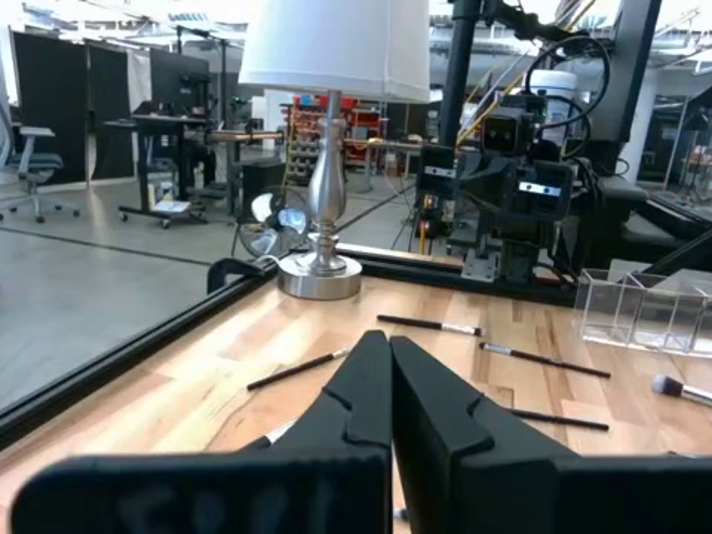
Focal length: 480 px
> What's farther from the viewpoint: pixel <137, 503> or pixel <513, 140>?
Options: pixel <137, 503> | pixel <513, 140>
pixel <513, 140>
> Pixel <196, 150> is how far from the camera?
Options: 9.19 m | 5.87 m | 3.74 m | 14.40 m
3.74 m
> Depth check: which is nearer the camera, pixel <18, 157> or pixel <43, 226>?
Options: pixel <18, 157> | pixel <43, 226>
pixel <43, 226>
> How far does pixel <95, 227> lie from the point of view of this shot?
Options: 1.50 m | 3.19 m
3.19 m
